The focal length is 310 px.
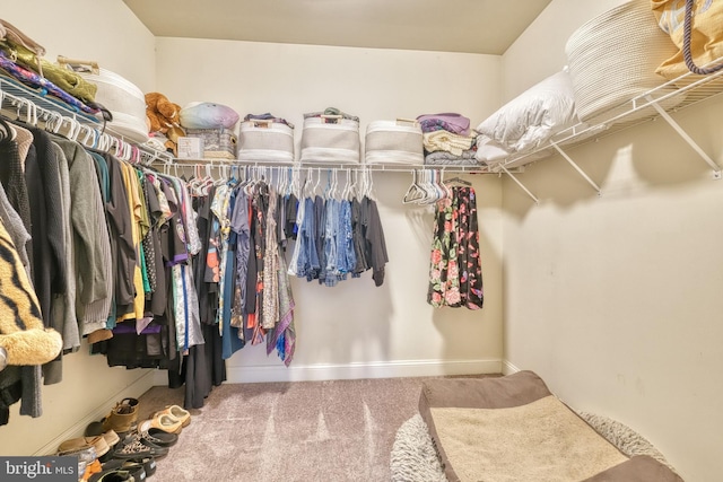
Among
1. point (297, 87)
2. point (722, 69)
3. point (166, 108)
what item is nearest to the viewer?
point (722, 69)

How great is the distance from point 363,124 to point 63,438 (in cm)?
263

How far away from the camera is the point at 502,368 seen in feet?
8.34

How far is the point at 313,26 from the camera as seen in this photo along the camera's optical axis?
7.11 feet

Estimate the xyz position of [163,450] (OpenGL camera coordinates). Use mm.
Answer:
(-1026, -1087, -1580)

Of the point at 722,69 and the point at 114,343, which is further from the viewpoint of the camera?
the point at 114,343

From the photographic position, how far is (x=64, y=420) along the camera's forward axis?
160 cm

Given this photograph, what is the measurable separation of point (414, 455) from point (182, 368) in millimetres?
1658

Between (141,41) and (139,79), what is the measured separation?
28 cm

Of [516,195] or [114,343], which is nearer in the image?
[114,343]

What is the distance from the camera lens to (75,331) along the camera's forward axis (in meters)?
1.02

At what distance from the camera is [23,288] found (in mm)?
651

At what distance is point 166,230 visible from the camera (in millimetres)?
1617

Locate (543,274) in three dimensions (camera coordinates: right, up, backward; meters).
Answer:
(1.21, -0.22, -2.02)

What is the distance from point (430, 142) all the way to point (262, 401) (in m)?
2.17

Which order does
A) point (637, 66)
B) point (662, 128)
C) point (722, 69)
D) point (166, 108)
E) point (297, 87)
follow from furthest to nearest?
point (297, 87)
point (166, 108)
point (662, 128)
point (637, 66)
point (722, 69)

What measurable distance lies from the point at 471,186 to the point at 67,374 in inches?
109

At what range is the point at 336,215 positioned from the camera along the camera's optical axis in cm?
212

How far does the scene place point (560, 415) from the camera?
4.97 feet

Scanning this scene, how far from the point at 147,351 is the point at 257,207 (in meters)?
0.99

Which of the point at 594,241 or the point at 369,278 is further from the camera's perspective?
the point at 369,278

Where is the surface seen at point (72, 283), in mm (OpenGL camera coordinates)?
(-961, -143, -1018)

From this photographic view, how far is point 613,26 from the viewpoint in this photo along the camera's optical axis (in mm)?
1073
